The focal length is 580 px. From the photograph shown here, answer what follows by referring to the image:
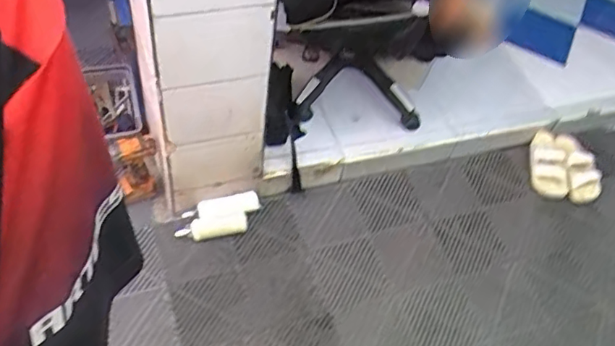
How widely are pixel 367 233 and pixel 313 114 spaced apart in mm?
484

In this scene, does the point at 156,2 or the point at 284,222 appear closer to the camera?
the point at 156,2

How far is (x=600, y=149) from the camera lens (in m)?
1.827

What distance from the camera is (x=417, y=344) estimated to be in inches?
62.29

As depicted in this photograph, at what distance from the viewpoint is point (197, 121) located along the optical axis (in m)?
1.436

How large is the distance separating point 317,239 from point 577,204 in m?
0.872

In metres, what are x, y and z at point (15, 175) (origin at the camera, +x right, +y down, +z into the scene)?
(-0.121, 0.001, 0.239)

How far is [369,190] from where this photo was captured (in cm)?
187.3

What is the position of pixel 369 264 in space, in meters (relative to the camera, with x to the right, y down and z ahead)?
(0.182, 0.270, 1.699)

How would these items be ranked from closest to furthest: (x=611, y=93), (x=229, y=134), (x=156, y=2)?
(x=156, y=2)
(x=229, y=134)
(x=611, y=93)

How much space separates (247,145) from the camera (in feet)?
5.072

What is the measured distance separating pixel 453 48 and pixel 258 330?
1.424m

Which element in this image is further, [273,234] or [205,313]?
[273,234]

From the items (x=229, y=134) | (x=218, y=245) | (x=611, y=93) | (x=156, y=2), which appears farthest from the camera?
(x=611, y=93)

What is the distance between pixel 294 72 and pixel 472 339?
3.278 ft

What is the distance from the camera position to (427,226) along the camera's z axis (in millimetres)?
1813

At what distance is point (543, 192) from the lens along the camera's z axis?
2.002 meters

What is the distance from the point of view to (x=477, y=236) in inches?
67.74

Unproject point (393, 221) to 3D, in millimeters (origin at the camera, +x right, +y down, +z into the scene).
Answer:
(276, 156, 1845)

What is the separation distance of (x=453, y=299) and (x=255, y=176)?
687 mm

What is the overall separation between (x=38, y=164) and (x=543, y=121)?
6.869 ft

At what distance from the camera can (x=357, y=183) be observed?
186.6cm

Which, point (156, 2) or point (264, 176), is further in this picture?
point (264, 176)
